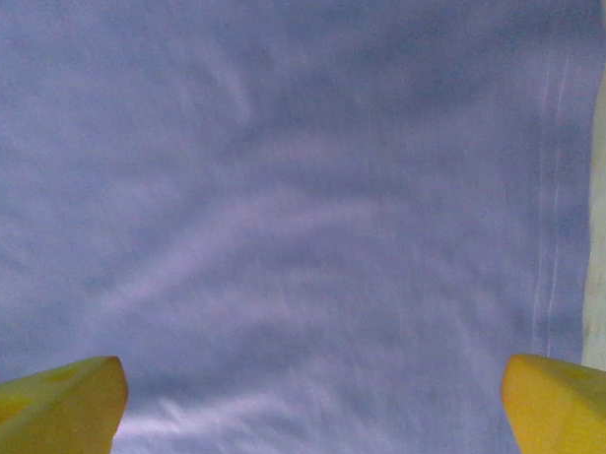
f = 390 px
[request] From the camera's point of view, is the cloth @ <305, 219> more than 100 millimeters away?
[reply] Yep
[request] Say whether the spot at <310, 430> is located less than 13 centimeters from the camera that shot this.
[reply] Nope
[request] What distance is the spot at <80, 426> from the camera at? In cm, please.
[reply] About 7.8 centimeters
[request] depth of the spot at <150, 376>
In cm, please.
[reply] About 21.3 centimeters
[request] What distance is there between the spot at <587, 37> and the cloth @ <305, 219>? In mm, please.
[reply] About 143 millimeters
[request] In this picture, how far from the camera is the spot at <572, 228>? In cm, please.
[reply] About 16.7 centimeters
